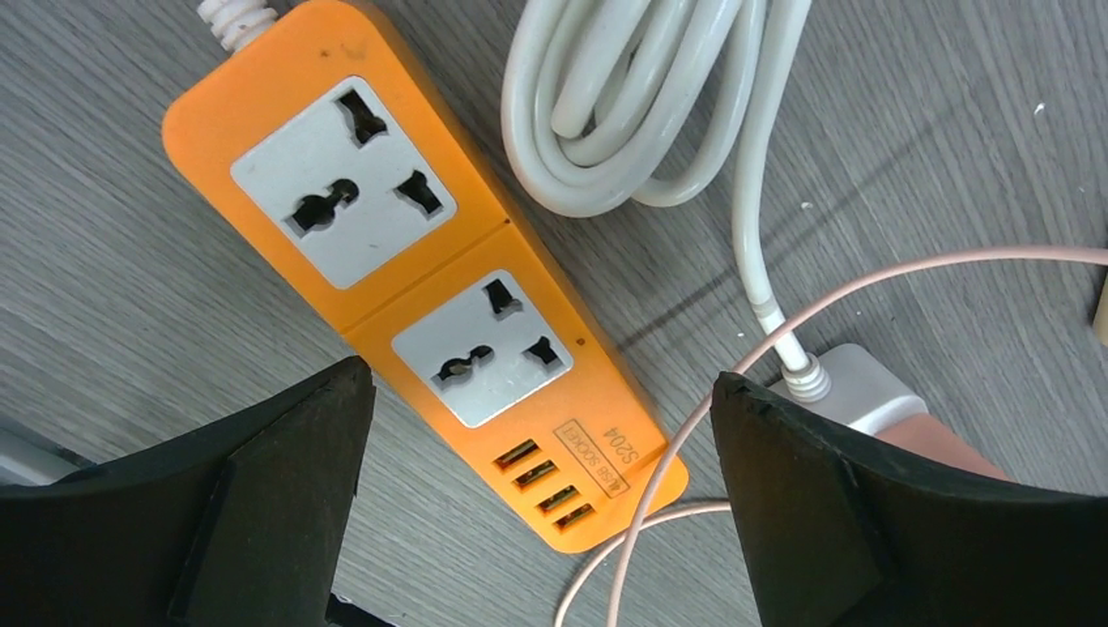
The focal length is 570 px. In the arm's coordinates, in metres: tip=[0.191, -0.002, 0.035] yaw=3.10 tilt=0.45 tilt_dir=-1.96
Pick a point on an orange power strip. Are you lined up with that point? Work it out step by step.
Orange power strip: at (316, 143)
Where the gripper would land: (541, 384)
Error right in the image ≈ -0.045 m
Error up in the image ≈ 0.064 m
Image right, in the arm's axes = (cos(yaw), sin(yaw)) = (cos(3.10), sin(3.10)) = (-0.999, 0.042)
Image up, in the arm's axes = (-sin(yaw), cos(yaw)) = (-0.042, -0.999)
Move = error right × image right + error up × image up = -0.045 × (-0.999, 0.042) + 0.064 × (-0.042, -0.999) = (0.042, -0.066) m
New position = tip + move = (0.191, -0.002) + (0.042, -0.066) = (0.233, -0.068) m
Length of the move = √(0.042² + (-0.066)²) = 0.078 m
Lined up (within 0.02 m)? 0.078 ≥ 0.02, so no
